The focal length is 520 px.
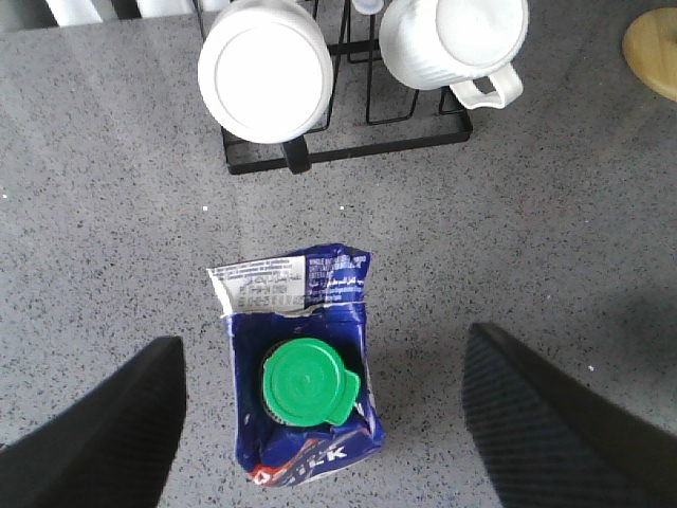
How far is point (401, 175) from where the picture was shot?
0.477 metres

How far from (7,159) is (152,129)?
12.6cm

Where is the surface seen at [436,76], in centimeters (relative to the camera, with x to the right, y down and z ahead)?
(7.1, -11.3, 38.2)

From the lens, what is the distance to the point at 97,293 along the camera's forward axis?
1.348ft

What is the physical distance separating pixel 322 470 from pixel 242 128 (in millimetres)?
222

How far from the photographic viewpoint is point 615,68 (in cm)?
54.8

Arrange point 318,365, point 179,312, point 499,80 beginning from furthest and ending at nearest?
1. point 179,312
2. point 499,80
3. point 318,365

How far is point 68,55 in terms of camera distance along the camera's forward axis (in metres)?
0.522

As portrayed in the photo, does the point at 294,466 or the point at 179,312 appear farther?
the point at 179,312

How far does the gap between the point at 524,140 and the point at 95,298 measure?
40.4 cm

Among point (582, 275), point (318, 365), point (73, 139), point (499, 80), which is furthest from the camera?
point (73, 139)

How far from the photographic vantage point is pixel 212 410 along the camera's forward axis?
37.4 centimetres

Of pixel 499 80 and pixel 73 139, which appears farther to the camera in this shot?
pixel 73 139

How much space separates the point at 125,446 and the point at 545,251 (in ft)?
1.382

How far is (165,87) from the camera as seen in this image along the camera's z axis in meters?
0.510

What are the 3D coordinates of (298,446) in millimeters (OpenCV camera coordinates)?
(-15, 83, 200)

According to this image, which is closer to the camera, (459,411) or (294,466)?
(294,466)

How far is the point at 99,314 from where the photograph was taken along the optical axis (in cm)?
40.3

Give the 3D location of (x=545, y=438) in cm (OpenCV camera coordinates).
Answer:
(3.2, 3.2, 8.0)

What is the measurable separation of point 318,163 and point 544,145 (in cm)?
21.7

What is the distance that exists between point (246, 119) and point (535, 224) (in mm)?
268

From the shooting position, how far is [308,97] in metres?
0.346

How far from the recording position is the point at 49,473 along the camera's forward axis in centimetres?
6.5
